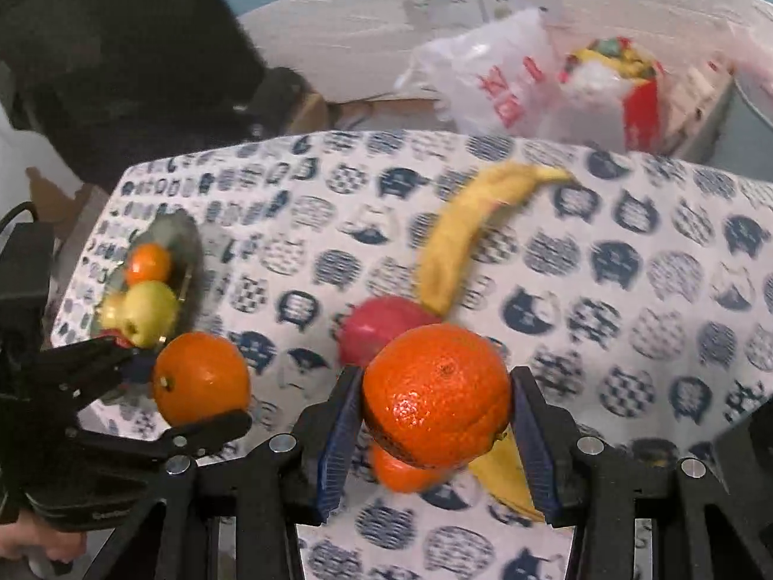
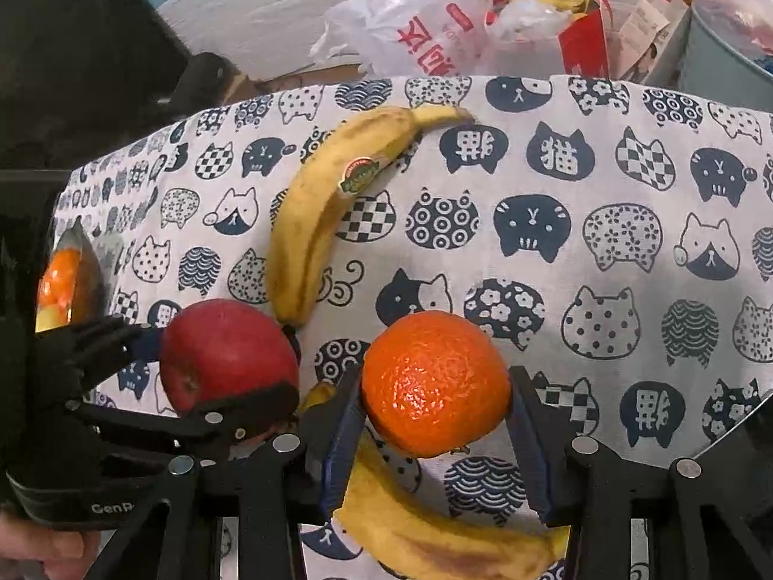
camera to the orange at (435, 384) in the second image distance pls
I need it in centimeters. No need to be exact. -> I'd say 9 centimetres.
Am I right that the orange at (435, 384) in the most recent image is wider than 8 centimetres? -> no
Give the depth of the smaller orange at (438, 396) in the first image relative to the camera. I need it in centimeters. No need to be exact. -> 10 centimetres or so.
